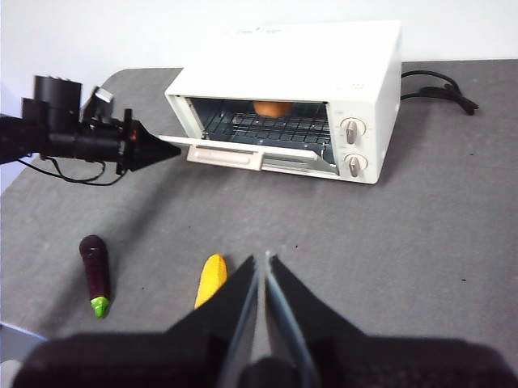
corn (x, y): [211, 279]
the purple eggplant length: 6 inches.
